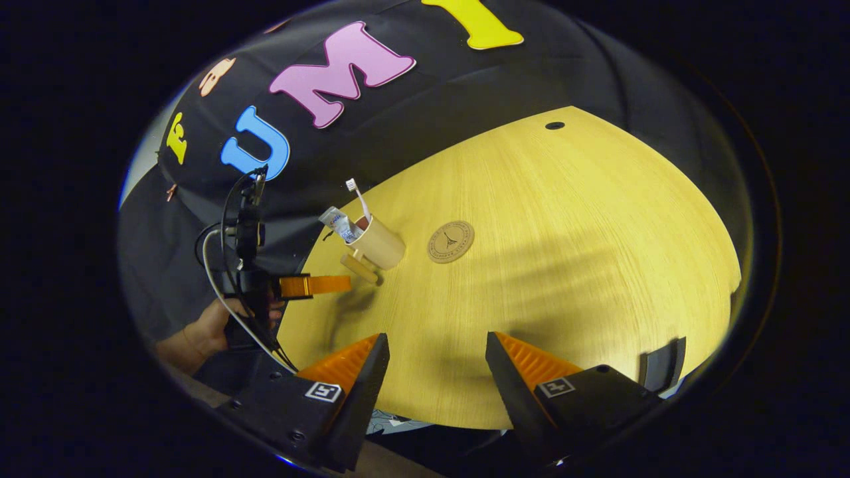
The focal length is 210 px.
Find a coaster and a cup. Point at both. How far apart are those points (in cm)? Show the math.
Coaster: pixel (450, 241), depth: about 35.9 cm
Cup: pixel (377, 244), depth: about 37.7 cm
Offset in the image plane: about 12.9 cm
Depth offset = 37.7 - 35.9 = 1.8 cm
Distance = sqrt(offset in the image plane^2 + depth offset^2) = sqrt(12.9^2 + 1.8^2) = 13.0 cm
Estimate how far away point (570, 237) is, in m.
0.228
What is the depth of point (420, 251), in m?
0.392
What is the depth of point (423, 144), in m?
0.625
